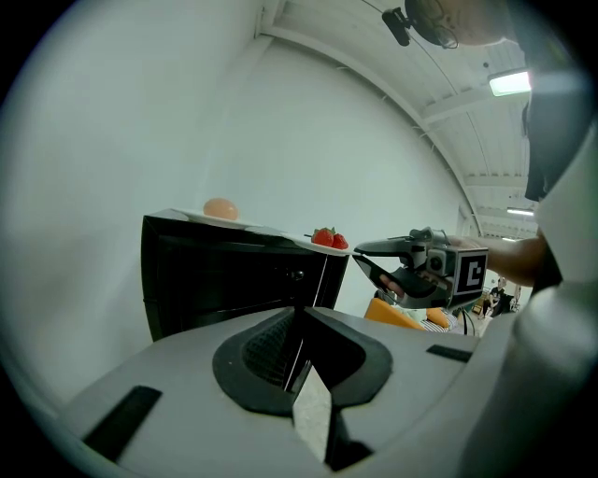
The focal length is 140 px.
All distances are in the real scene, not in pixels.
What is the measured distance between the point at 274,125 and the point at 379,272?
1.07m

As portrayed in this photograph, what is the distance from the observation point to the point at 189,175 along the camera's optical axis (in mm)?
678

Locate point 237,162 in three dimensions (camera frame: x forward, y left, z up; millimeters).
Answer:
(783, 391, 476)

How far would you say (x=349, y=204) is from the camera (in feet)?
3.56

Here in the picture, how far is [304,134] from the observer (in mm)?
884

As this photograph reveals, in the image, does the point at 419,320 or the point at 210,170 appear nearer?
the point at 210,170

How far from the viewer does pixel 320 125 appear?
91.0cm

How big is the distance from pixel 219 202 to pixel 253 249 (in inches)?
3.76

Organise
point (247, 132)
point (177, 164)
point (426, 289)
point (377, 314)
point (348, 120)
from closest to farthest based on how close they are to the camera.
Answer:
point (426, 289), point (177, 164), point (247, 132), point (348, 120), point (377, 314)

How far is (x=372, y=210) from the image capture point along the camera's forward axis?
1171mm

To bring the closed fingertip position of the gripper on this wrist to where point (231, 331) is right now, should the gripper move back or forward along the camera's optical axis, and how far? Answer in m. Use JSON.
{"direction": "back", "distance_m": 0.039}

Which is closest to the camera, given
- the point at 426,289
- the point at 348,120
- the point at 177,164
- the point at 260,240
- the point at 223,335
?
the point at 223,335

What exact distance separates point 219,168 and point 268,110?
1.778ft

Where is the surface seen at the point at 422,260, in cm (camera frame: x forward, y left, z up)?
(17.2, -18.4, -3.4)

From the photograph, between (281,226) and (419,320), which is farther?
(419,320)

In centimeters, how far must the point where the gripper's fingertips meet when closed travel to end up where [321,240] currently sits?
13.0

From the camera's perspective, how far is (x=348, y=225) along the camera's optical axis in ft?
3.65

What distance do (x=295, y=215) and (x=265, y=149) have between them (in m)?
0.48

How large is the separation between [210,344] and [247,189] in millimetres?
905

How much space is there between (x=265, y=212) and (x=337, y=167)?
650mm

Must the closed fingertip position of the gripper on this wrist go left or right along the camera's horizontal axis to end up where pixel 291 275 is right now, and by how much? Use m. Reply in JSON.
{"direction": "left", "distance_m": 0.030}

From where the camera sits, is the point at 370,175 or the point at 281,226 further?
the point at 370,175

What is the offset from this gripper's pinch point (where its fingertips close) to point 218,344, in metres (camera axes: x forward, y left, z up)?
(-0.053, 0.051, -0.002)

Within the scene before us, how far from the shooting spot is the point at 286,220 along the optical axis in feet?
3.10

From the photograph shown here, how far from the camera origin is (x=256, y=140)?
2.600 feet

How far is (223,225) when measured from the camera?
17.9cm

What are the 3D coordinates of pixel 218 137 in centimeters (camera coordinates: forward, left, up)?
(70.3, 51.6, 63.7)
